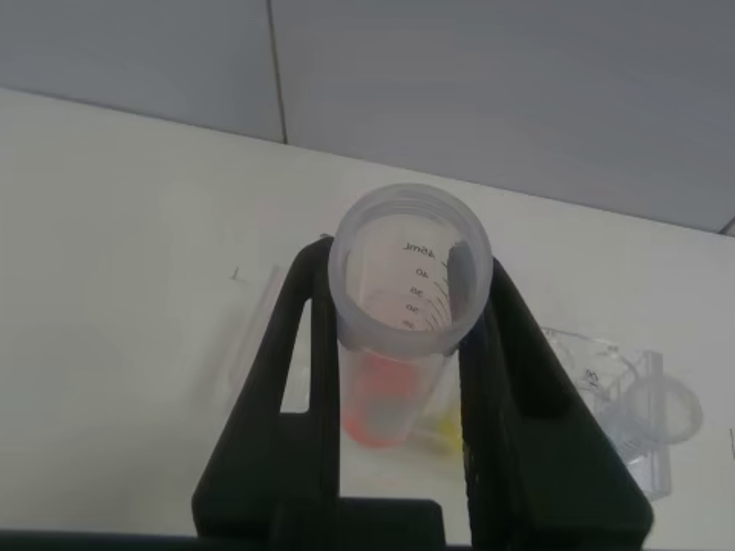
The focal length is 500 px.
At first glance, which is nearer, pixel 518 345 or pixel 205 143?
pixel 518 345

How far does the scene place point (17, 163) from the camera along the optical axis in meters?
0.447

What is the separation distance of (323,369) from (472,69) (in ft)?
1.099

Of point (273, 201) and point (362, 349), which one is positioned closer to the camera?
point (362, 349)

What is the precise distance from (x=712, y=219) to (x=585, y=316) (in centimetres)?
15.5

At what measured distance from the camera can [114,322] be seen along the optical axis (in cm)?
36.4

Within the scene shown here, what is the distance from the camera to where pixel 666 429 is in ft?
1.104

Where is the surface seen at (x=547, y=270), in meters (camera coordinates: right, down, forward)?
(0.147, -0.004, 0.411)

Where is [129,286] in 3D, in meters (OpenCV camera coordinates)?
(-0.186, 0.009, 0.381)

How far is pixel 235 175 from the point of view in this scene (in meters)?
0.451

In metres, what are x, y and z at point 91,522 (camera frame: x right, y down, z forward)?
(-0.167, 0.149, 0.291)

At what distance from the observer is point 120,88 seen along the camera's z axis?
466 mm

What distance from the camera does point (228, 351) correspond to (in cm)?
35.6

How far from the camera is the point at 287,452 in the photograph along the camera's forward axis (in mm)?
75

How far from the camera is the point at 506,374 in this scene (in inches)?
3.52

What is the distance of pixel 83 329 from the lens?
360 mm

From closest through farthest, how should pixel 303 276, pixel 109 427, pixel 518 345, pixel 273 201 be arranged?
pixel 518 345
pixel 303 276
pixel 109 427
pixel 273 201

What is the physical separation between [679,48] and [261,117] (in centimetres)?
32.5

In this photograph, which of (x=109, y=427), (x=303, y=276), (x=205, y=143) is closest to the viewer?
(x=303, y=276)

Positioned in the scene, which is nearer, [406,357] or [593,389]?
[406,357]

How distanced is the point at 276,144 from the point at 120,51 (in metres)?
0.155

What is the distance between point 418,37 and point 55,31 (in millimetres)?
323

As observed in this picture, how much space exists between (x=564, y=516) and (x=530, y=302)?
342 mm
